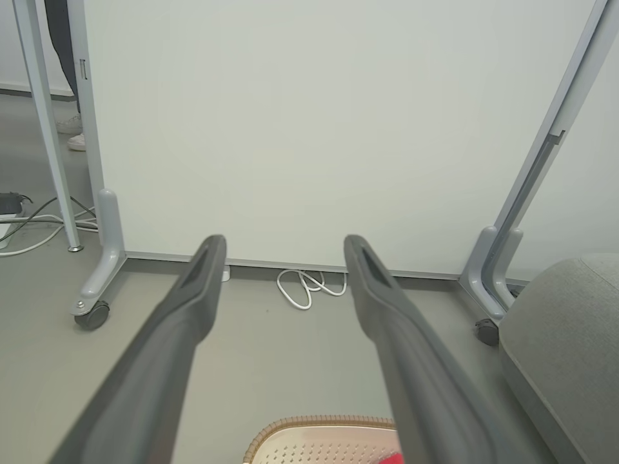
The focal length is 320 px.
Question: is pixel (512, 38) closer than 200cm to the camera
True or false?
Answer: True

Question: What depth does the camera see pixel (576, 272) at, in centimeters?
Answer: 53.4cm

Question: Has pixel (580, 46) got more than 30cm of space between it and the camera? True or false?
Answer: True

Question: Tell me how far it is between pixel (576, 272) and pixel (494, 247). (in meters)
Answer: 0.357m

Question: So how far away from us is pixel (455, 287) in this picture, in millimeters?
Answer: 993mm

